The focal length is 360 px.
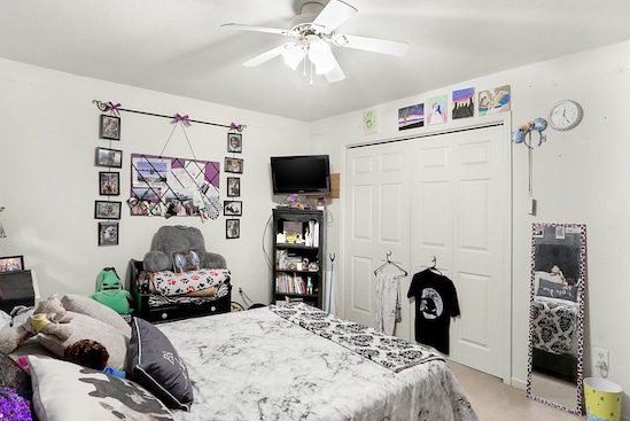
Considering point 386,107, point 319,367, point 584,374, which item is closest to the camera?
point 319,367

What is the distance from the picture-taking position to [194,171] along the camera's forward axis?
155 inches

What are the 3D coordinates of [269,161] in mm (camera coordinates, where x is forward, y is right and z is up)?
(4554, -569, 617)

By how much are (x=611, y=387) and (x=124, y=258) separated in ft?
13.3

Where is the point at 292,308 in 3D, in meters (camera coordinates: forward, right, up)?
(2.87, -0.18, -0.76)

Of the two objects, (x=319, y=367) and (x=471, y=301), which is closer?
(x=319, y=367)

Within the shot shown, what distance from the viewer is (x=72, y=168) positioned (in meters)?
3.27

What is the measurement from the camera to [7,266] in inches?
115

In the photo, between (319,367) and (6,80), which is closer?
(319,367)

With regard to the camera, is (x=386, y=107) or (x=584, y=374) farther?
(x=386, y=107)

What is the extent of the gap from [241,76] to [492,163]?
2318 mm

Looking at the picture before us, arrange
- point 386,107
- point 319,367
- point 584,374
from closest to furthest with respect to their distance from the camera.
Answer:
point 319,367, point 584,374, point 386,107

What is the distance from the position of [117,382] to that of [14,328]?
565 millimetres

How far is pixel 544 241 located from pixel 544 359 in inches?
34.7

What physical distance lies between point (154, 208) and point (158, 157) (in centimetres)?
51

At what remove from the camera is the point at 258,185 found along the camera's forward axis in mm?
4464

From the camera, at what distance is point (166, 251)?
11.9 ft

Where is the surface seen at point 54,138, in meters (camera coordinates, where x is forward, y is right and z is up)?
(3.18, -2.24, 0.62)

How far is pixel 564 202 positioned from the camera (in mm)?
2678

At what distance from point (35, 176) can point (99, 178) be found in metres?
0.47

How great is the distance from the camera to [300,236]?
4.46 meters

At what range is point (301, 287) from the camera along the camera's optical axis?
4.37 meters

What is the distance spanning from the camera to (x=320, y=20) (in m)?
1.86
